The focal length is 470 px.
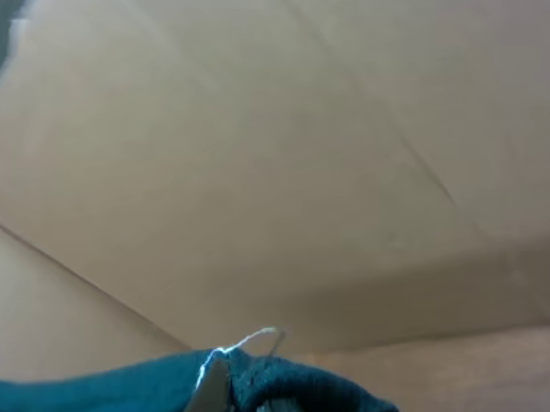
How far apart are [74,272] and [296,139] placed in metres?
0.84

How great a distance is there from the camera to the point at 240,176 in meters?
0.64

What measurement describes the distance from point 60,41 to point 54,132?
184 mm

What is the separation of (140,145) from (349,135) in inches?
12.22

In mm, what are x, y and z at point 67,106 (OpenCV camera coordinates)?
(-304, -146, 671)

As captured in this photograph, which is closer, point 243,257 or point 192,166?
point 192,166

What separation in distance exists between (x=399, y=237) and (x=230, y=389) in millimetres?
555

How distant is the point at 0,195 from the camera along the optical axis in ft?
3.12

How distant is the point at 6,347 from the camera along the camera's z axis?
1.03m

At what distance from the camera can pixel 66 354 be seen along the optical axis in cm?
109.7

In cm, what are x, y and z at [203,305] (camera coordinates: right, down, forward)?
(-14.3, 19.8, 92.9)

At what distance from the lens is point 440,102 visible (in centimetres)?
46.0

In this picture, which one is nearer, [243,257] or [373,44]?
[373,44]

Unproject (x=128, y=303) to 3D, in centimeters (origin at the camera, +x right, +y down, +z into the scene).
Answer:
(-34.4, 22.9, 108.0)

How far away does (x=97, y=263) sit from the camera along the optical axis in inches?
38.83

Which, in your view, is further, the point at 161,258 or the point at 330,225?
the point at 161,258

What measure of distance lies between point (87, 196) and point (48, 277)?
17.02 inches

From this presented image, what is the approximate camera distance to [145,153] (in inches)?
26.58

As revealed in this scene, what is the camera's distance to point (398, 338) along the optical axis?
30.01 inches

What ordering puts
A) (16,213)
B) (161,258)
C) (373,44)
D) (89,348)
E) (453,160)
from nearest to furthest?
(373,44) → (453,160) → (161,258) → (16,213) → (89,348)

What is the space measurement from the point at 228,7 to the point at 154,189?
0.34m

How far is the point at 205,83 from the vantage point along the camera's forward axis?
0.55 meters

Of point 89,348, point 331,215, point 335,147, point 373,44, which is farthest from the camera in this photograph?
point 89,348
